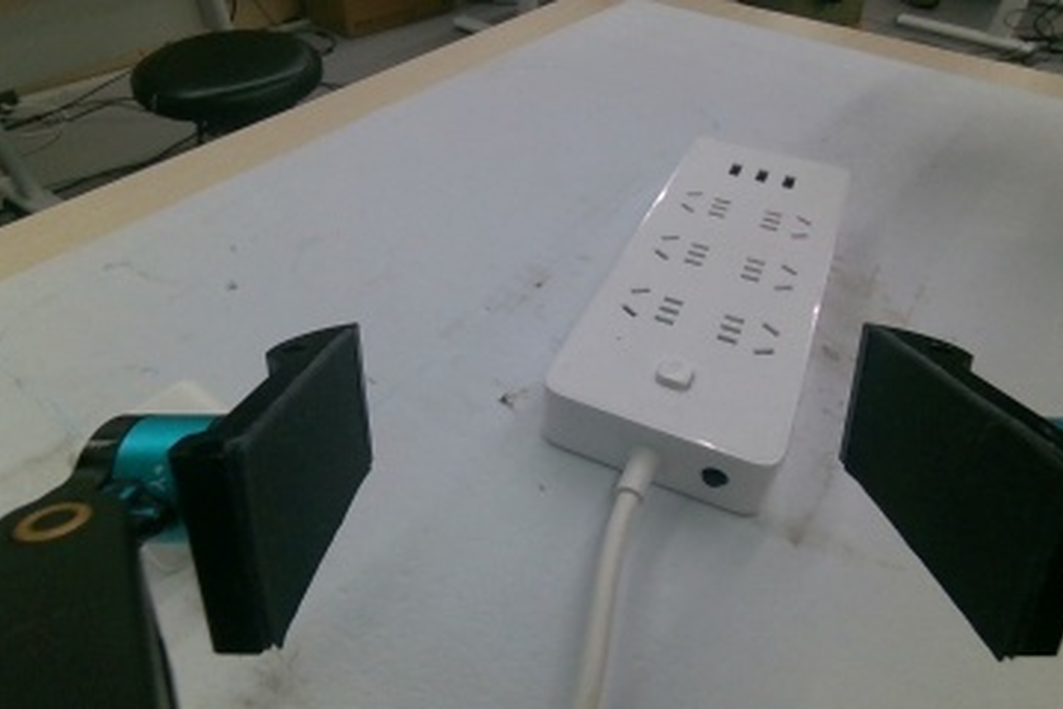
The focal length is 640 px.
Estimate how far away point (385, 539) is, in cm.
21.7
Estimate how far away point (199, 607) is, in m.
0.199
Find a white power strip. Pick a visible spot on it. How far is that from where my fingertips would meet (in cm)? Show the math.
Where the fingertips would meet: at (604, 397), depth ≈ 11.4 cm
White power strip: at (698, 314), depth ≈ 25.6 cm
Forward = object depth - fingertip depth = 25.6 - 11.4 = 14.2 cm
Right of the fingertips ≈ 5.0 cm
Down from the fingertips ≈ -2.3 cm
Straight-line distance = √(forward² + right² + down²) = √(14.2² + 5.0² + (-2.3)²) = 15.2 cm
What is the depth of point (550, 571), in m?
0.210
